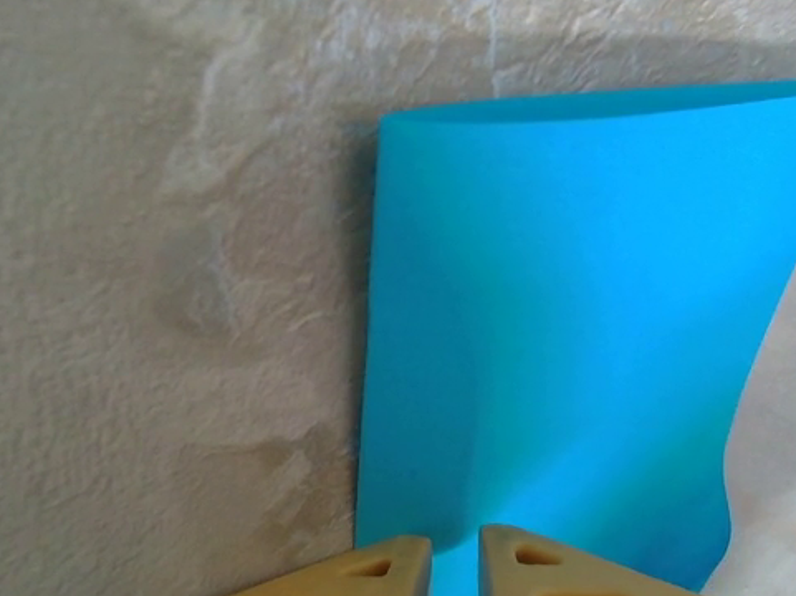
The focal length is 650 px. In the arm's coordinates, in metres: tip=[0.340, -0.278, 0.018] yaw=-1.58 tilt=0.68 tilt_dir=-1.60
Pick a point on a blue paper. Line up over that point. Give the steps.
Blue paper: pixel (585, 255)
Going straight down, the gripper lands at: (439, 548)
Error right in the image ≈ 0.023 m
Error up in the image ≈ 0.041 m
Image right, in the arm's axes = (cos(yaw), sin(yaw)) = (cos(-1.58), sin(-1.58)) = (-0.009, -1.000)
Image up, in the arm's axes = (-sin(yaw), cos(yaw)) = (1.000, -0.009)
Move = error right × image right + error up × image up = 0.023 × (-0.009, -1.000) + 0.041 × (1.000, -0.009) = (0.041, -0.023) m
Target = tip + move = (0.340, -0.278) + (0.041, -0.023) = (0.381, -0.301) m
Length of the move = √(0.041² + (-0.023)²) = 0.047 m
Lined up to begin with (within 0.02 m)? 0.047 ≥ 0.02, so no
